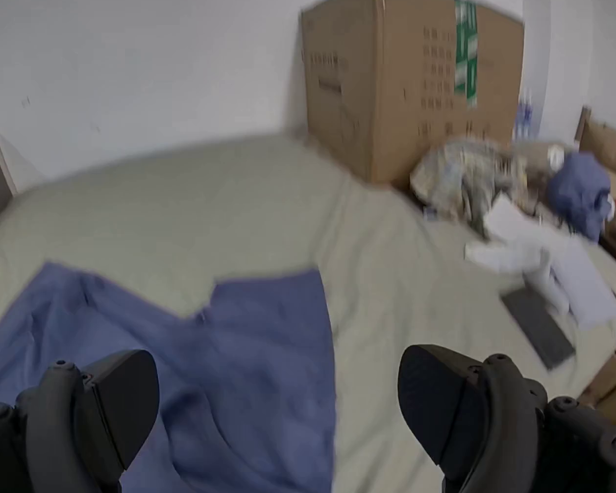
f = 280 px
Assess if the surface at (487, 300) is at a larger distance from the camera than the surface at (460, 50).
no
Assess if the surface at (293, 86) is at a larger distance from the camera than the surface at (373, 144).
yes
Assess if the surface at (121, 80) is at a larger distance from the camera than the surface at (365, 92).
yes
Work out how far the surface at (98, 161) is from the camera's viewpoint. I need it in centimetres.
94.5 cm, roughly.
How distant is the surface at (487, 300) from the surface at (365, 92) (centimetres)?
I get 50.7 cm.
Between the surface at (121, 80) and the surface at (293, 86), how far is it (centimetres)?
Roughly 70.6 cm.
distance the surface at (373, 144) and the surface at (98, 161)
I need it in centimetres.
I'd say 112.8 cm.
